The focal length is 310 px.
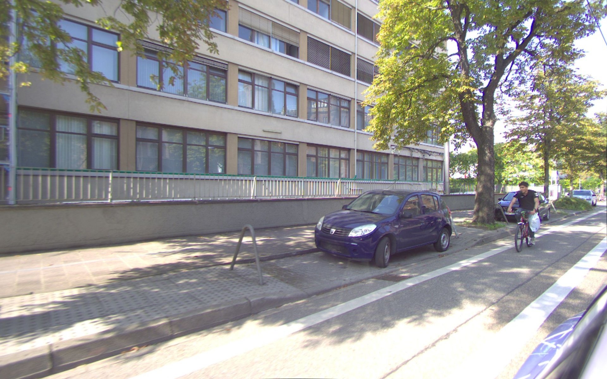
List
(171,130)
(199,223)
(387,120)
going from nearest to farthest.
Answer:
(199,223) → (387,120) → (171,130)

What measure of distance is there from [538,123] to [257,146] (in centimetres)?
1660

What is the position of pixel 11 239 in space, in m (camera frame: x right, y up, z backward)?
(-5.66, -1.02, -6.17)

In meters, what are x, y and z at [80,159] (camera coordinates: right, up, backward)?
(-10.28, 1.19, -14.71)

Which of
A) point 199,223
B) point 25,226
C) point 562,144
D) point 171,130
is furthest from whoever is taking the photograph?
point 562,144

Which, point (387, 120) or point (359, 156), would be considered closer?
point (387, 120)

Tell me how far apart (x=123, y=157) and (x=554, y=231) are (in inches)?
725

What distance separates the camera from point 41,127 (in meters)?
13.8

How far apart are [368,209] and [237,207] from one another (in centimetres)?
417

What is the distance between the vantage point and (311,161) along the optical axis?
80.1ft

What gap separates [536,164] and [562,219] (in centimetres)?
3331

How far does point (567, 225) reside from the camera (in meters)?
13.0

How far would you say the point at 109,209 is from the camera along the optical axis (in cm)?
726

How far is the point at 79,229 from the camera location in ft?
22.6

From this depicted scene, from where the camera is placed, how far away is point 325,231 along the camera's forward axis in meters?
6.65

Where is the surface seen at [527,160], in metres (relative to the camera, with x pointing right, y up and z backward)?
(31.37, 3.39, -43.11)

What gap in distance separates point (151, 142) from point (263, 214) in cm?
1009

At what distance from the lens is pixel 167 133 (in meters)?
17.4

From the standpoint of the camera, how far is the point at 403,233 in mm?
6624

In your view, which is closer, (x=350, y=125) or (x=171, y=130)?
(x=171, y=130)

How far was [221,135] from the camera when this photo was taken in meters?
19.4

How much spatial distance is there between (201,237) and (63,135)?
10.8m

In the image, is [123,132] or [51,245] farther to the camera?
[123,132]
